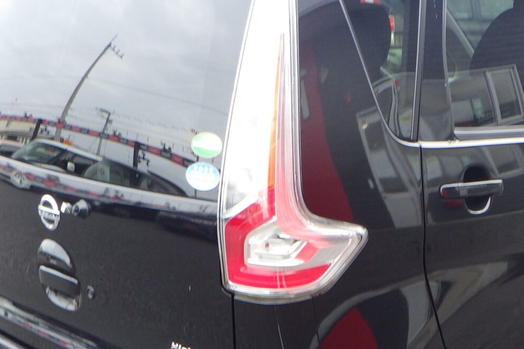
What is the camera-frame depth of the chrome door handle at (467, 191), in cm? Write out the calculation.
Edges: (439, 192), (503, 187)
Physical size parallel to the image plane ≈ 13.2 cm
Size in the image = sqrt((503 - 439)^2 + (192 - 187)^2) = 64 px
Focal length ≈ 880 px
Distance = focal length * physical size / size in the image = 880 * 13.2 / 64 = 181.5 cm
